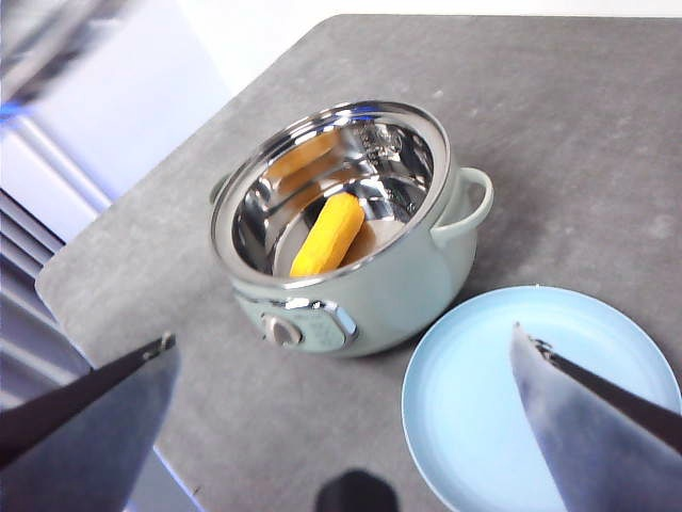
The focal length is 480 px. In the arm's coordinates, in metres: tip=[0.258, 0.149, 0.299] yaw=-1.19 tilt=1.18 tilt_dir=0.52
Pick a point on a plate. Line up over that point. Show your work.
Plate: at (476, 456)
Spot straight below the gripper: below the picture
Offset right in the picture ≈ 0.016 m
Offset up in the picture ≈ 0.077 m
Picture right, in the arm's axes = (cos(yaw), sin(yaw)) = (cos(-1.19), sin(-1.19)) = (0.372, -0.928)
Picture up, in the arm's axes = (-sin(yaw), cos(yaw)) = (0.928, 0.372)
Move = offset right * picture right + offset up * picture up = 0.016 * (0.372, -0.928) + 0.077 * (0.928, 0.372) = (0.077, 0.014) m
Target = tip + move = (0.258, 0.149) + (0.077, 0.014) = (0.335, 0.163) m
Length of the move = sqrt(0.077^2 + 0.014^2) = 0.078 m
Lined up to begin with (within 0.02 m)? 0.078 >= 0.02, so no
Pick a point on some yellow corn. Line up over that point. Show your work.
Yellow corn: at (339, 221)
Spot straight below the gripper: below the picture
Offset right in the picture ≈ -0.073 m
Offset up in the picture ≈ 0.288 m
Picture right, in the arm's axes = (cos(yaw), sin(yaw)) = (cos(-1.19), sin(-1.19)) = (0.372, -0.928)
Picture up, in the arm's axes = (-sin(yaw), cos(yaw)) = (0.928, 0.372)
Move = offset right * picture right + offset up * picture up = -0.073 * (0.372, -0.928) + 0.288 * (0.928, 0.372) = (0.240, 0.175) m
Target = tip + move = (0.258, 0.149) + (0.240, 0.175) = (0.498, 0.324) m
Length of the move = sqrt(0.240^2 + 0.175^2) = 0.297 m
Lined up to begin with (within 0.02 m)? 0.297 >= 0.02, so no
